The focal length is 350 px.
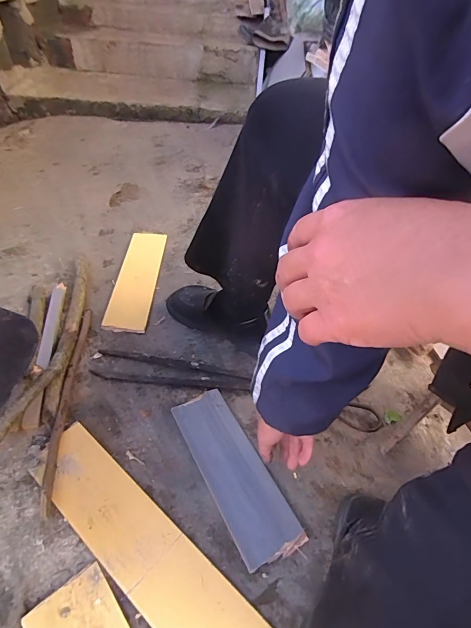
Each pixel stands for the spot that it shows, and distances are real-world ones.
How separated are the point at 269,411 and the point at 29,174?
3.771 feet

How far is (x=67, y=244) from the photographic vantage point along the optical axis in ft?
2.870

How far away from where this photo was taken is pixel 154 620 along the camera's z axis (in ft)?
1.302

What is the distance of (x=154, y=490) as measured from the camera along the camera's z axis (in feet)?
1.625

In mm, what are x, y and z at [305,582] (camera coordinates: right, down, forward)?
(88, 334, 440)

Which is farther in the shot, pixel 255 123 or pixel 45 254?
pixel 45 254

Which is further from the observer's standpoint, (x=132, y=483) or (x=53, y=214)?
(x=53, y=214)

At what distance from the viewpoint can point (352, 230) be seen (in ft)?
0.565

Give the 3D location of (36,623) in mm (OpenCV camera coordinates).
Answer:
(-217, 338, 385)

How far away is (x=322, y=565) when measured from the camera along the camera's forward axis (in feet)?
1.496

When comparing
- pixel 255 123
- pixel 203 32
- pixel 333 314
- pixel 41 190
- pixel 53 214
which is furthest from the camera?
pixel 203 32

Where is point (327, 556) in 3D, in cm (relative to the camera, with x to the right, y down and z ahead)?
(12.1, 31.8, 46.3)

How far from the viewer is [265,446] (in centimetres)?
46.3

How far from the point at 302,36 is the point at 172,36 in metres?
0.868

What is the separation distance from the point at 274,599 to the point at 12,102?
1.872m

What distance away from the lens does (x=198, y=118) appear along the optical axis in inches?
57.24

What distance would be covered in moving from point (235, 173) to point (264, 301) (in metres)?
0.222

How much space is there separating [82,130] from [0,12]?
0.614m

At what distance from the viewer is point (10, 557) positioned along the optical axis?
426 mm

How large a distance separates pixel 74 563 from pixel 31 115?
1638mm

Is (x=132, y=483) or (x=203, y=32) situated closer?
(x=132, y=483)

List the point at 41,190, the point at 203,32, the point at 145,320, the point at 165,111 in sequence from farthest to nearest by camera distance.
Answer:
the point at 203,32, the point at 165,111, the point at 41,190, the point at 145,320

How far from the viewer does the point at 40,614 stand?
0.390m
